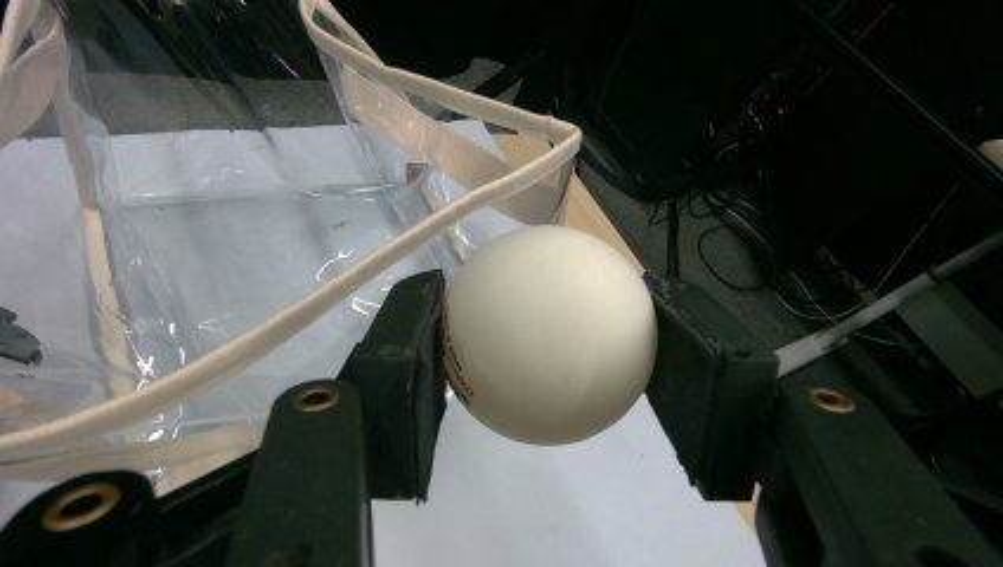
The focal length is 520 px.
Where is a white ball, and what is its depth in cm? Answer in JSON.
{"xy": [547, 317], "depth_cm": 8.3}
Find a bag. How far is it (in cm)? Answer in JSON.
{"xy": [249, 173], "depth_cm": 39.7}
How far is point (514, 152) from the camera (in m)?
0.537
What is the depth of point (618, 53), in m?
1.365
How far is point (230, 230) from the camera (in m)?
0.368
